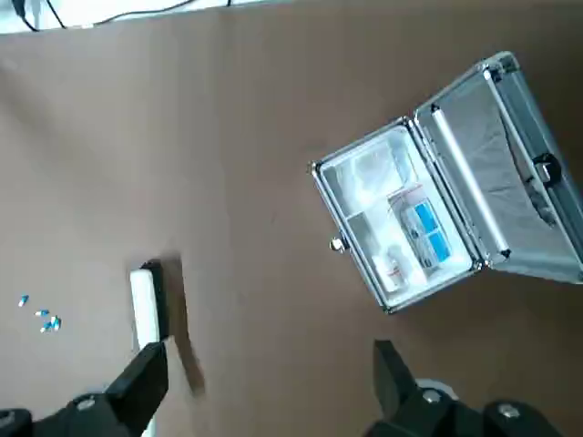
Input: Check whether the distance from the camera to the spot at x=505, y=137 exceeds 90 cm. (Y/N)
Output: N
Input: Find the distance between the spot at x=77, y=413 and the camera. Give it in centimetres. Tell me briefly.
Output: Roughly 9.2 cm.
Input: So how far away from us is the spot at x=561, y=64 in this picture (centimetres)? Tell me briefly.
Output: Roughly 60.4 cm from the viewpoint.
Input: Roughly how far is the spot at x=293, y=342 from the spot at x=454, y=360 in the actual scene (centimetres)? Tell me briefly.
Output: Somewhere around 29.2 cm.
Input: quick q: the spot at x=45, y=246 under 30 cm from the cam? (Y/N)
Output: N
Input: Estimate the distance from the camera to the spot at x=236, y=226. Give it in centimetres. Tell me briefly.
Output: Looks like 64.1 cm.
